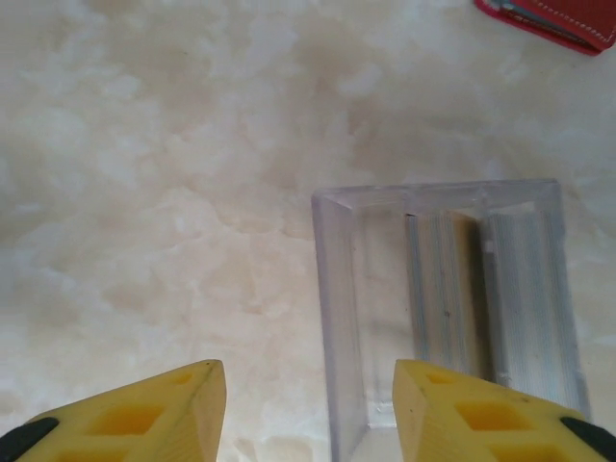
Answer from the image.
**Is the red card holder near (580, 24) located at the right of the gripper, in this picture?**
yes

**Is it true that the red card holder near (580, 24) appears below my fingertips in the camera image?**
no

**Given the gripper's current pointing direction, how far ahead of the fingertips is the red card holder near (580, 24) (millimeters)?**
148

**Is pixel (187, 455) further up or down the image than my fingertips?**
down

